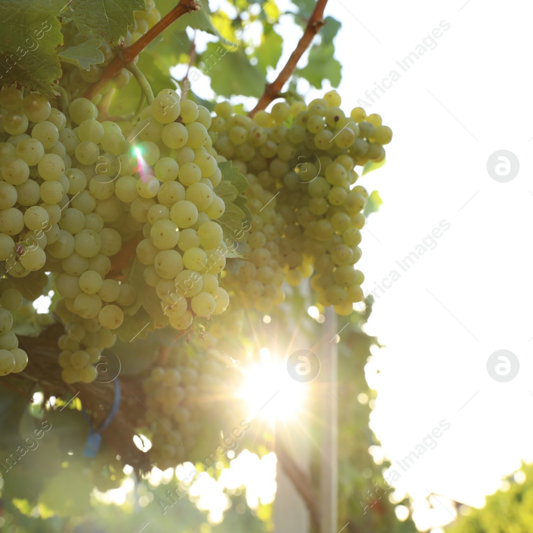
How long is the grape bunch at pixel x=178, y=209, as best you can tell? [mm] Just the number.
135
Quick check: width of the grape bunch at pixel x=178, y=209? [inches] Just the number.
2.0
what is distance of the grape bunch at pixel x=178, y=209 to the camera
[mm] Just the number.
383
